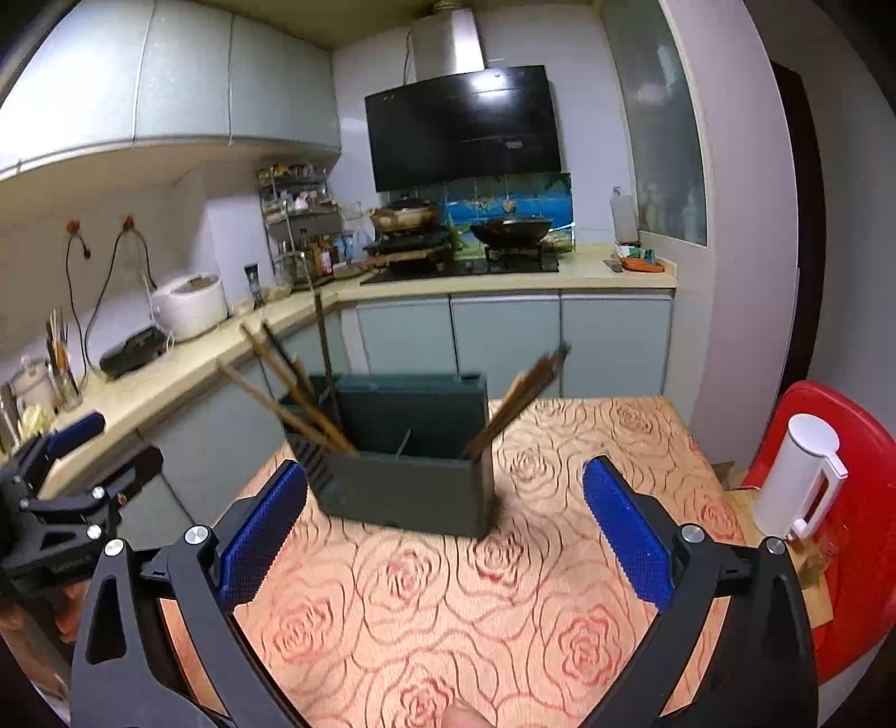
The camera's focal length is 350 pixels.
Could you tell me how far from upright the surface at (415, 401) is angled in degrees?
1 degree
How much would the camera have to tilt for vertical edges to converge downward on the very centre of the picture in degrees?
67 degrees
